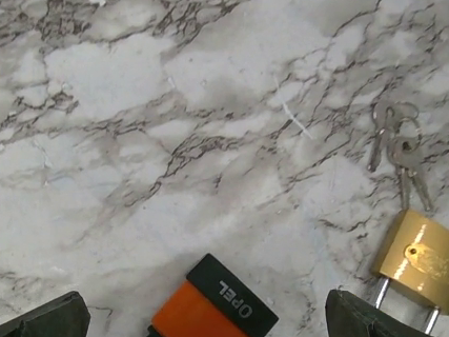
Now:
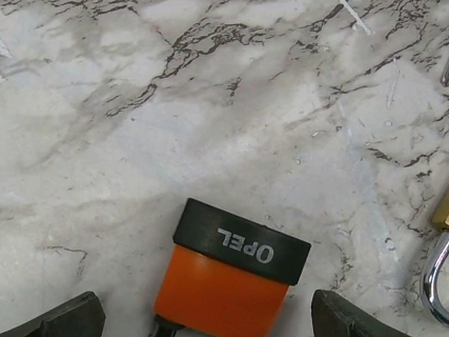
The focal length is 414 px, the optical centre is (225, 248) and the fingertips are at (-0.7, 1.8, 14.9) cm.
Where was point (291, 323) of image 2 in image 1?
out of view
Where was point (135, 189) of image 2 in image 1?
[147, 259]
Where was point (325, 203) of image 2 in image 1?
[291, 262]
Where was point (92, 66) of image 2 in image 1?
[113, 171]
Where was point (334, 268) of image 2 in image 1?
[302, 311]
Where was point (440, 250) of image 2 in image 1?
[378, 292]
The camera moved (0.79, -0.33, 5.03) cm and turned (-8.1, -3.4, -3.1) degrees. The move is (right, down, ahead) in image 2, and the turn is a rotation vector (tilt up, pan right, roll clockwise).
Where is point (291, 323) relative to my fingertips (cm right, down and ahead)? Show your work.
Same point in image 1: out of view, so can't triangulate
Depth by eye ≈ 16.4 cm
Right of the camera = (x − centre x) × depth ÷ focal length = (291 − 225) × 16.4 ÷ 414 = 2.6 cm
Down from the camera = (y − centre y) × depth ÷ focal length = (323 − 248) × 16.4 ÷ 414 = 3.0 cm
Offset = (right, down, depth) − fingertips = (2.6, 3.0, 16.4) − (-0.7, 1.8, 14.9) = (3.3, 1.2, 1.5) cm
Is that point where the fingertips would close? no
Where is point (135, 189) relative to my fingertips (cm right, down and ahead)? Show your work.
Same point in image 1: (147, 259)
Lens distortion: small
Without the rotation = (147, 259) rotated by (8.1, 3.4, 3.1) degrees = (173, 197)
Shift in x = 173 − 135 = 38 px
Pixels from centre = 173 − 225 = -52 px
Depth = (focal length × move right − pixels from centre × move ahead) ÷ shift = (414 × 0.79 − (-52) × 5.03) ÷ 38 = (327.06 − (-261.56)) ÷ 38 = 588.62 ÷ 38 = 15.5 cm
Right of the camera = (x − centre x) × depth ÷ focal length = (135 − 225) × 15.5 ÷ 414 = -3.4 cm
Down from the camera = (y − centre y) × depth ÷ focal length = (189 − 248) × 15.5 ÷ 414 = -2.2 cm
Offset = (right, down, depth) − fingertips = (-3.4, -2.2, 15.5) − (-0.7, 1.8, 14.9) = (-2.7, -4.0, 0.6) cm
Is that point where the fingertips would close? no
